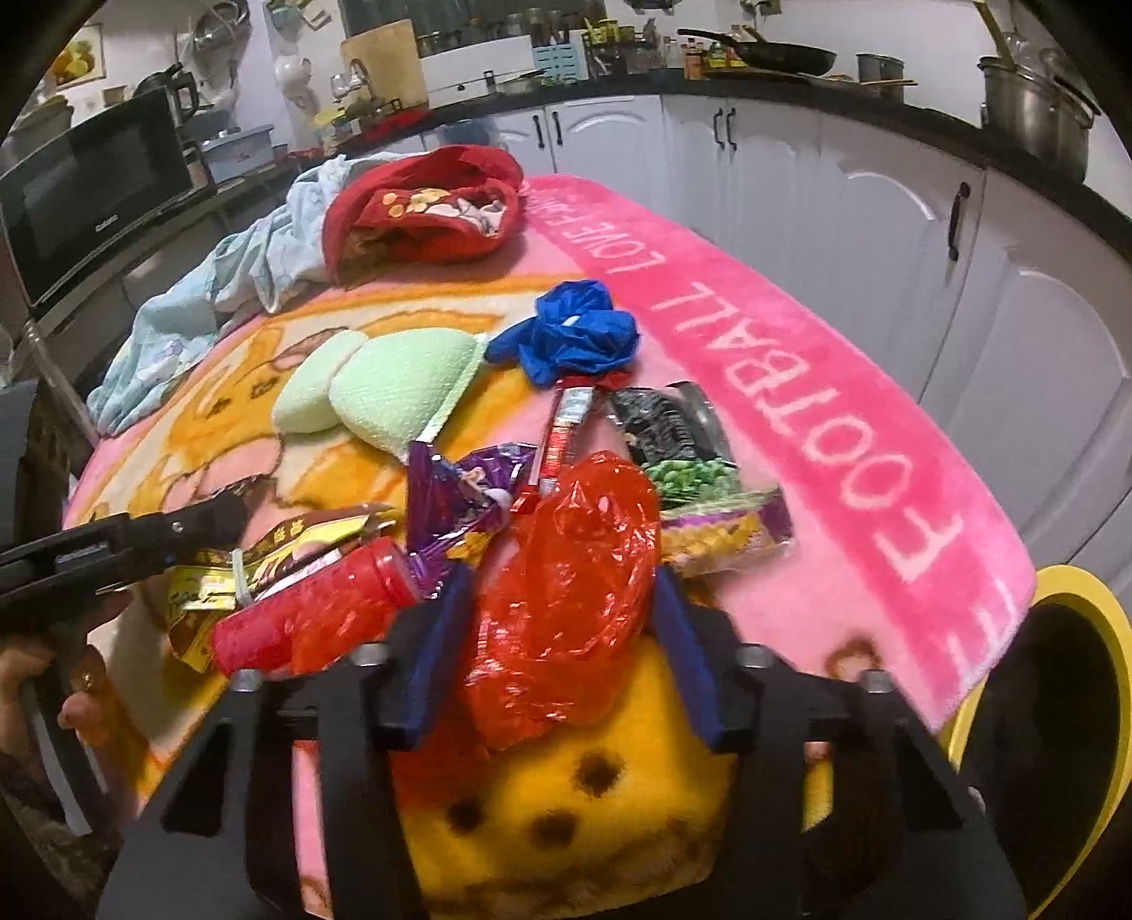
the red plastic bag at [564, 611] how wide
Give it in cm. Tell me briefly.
Approximately 4 cm.

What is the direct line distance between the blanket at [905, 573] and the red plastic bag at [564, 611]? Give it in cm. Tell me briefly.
About 14 cm.

